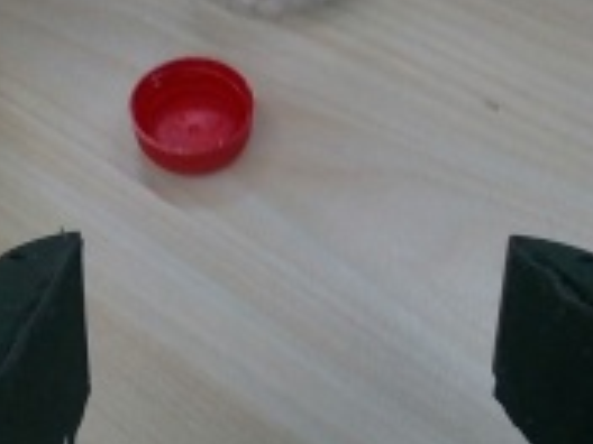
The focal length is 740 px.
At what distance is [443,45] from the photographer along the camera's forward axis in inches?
8.83

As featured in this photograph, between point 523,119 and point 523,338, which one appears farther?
point 523,119

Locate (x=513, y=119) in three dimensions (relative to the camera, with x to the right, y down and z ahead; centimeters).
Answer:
(6.0, -2.9, 21.1)

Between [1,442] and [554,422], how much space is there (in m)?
0.06

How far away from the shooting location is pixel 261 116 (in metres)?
0.21

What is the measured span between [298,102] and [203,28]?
0.132 ft

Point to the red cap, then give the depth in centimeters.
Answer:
(190,116), 20.3 centimeters

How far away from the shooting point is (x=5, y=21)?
221 mm

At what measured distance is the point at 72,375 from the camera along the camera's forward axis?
88mm

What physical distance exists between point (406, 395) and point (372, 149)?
0.07 meters

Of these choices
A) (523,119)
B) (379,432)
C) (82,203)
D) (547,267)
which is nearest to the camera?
(547,267)

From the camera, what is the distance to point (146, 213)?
18.9 cm

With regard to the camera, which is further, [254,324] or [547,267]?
[254,324]

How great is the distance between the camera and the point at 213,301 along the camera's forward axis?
17.7 cm

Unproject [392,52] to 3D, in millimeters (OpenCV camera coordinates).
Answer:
(28, -50, 222)

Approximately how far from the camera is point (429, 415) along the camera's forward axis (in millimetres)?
167

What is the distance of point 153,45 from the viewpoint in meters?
0.22

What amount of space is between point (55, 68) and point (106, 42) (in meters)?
0.02
